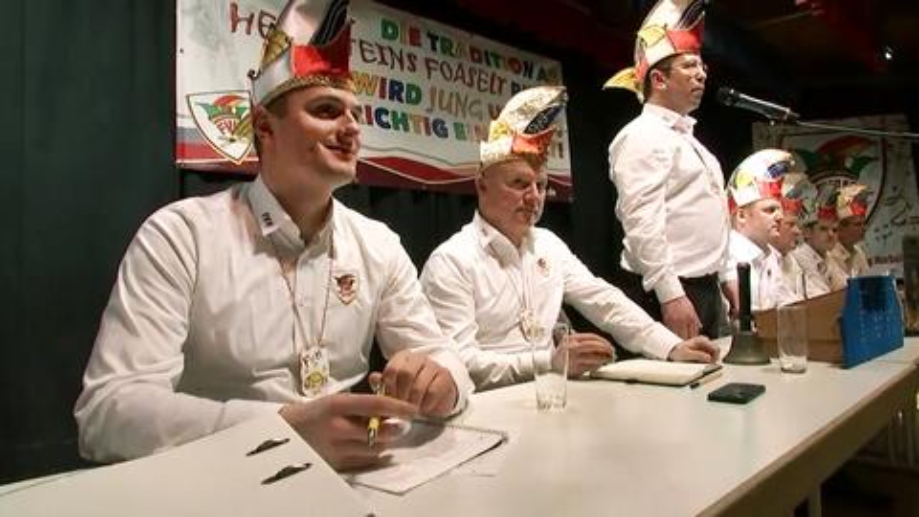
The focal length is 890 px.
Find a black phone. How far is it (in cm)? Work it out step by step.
Location: (736, 393)
Endpoints: (709, 397), (764, 389)
Size in the image = sqrt((764 - 709)^2 + (397 - 389)^2) = 56 px
Actual size ≈ 10.2 cm
Distance from the camera = focal length * actual size / size in the image = 890 * 10.2 / 56 = 162.1 cm
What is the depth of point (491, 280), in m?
2.427
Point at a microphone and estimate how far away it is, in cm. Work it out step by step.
Location: (757, 106)
Endpoints: (718, 92), (797, 119)
Size in the image = sqrt((797 - 718)^2 + (119 - 92)^2) = 83 px
Actual size ≈ 20.3 cm
Distance from the camera = focal length * actual size / size in the image = 890 * 20.3 / 83 = 217.7 cm
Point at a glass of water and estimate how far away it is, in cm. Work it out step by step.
Location: (552, 370)
Endpoints: (548, 410), (560, 322)
Size in the image = sqrt((560 - 548)^2 + (410 - 322)^2) = 89 px
Actual size ≈ 16.3 cm
Distance from the camera = focal length * actual size / size in the image = 890 * 16.3 / 89 = 163.0 cm
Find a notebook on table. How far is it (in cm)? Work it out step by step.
Location: (427, 454)
Endpoints: (353, 483), (504, 431)
Size in the image = sqrt((504 - 353)^2 + (483 - 431)^2) = 160 px
Actual size ≈ 23.4 cm
Distance from the camera = focal length * actual size / size in the image = 890 * 23.4 / 160 = 130.2 cm
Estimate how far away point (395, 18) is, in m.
3.128
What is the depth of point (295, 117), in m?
1.669
